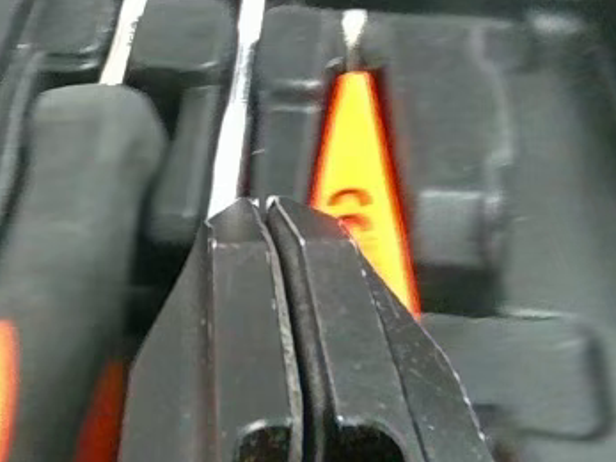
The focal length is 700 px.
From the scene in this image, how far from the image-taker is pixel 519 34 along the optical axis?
0.149 m

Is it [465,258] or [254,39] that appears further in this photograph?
[254,39]

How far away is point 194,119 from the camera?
111 mm

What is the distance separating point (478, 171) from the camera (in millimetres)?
107

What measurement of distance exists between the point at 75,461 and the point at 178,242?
3.5cm

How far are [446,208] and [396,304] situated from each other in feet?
0.049

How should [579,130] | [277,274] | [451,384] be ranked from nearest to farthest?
[451,384] < [277,274] < [579,130]

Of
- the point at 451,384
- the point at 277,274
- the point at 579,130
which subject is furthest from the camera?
the point at 579,130

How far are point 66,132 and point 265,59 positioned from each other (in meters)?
0.037

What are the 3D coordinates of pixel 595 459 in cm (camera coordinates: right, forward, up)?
(3.7, 10.0, -3.0)

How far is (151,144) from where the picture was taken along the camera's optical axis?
0.103 meters

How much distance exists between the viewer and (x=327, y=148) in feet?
0.368

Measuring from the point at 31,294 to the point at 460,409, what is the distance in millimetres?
50

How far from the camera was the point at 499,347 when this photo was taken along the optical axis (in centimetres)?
10.4

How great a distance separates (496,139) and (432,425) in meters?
0.057

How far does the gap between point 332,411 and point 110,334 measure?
0.029 metres

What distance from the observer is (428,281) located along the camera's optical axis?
0.100 metres

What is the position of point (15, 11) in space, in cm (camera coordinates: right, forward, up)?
(-5.0, 11.2, 3.7)

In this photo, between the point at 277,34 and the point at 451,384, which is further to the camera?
the point at 277,34

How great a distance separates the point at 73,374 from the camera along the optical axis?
7.7 cm

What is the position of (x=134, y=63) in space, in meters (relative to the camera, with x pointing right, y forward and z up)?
(-0.029, 0.113, 0.028)

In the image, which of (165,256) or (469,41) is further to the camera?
(469,41)

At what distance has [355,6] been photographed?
5.84 inches
